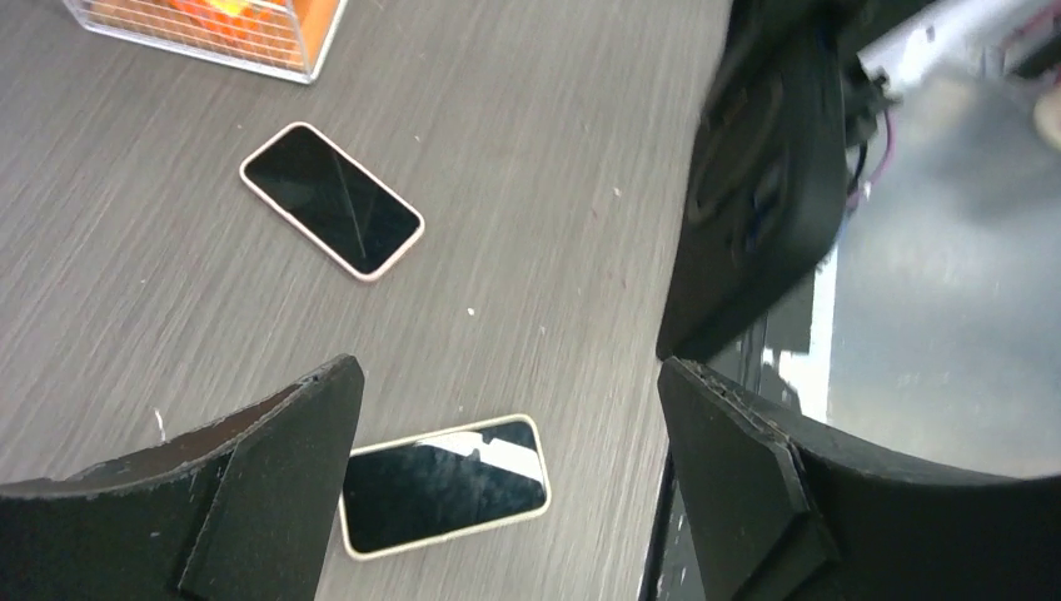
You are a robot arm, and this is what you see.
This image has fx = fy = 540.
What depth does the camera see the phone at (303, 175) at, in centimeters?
It's roughly 45.7 centimeters from the lens.
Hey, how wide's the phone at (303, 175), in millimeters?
Probably around 78 millimeters.
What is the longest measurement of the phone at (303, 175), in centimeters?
It's 15.5 centimeters long.
